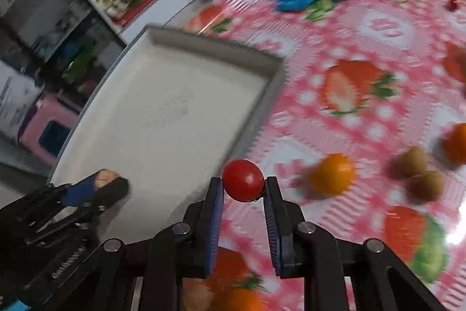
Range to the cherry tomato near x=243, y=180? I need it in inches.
~4.5 inches
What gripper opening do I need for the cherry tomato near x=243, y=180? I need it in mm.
~22 millimeters
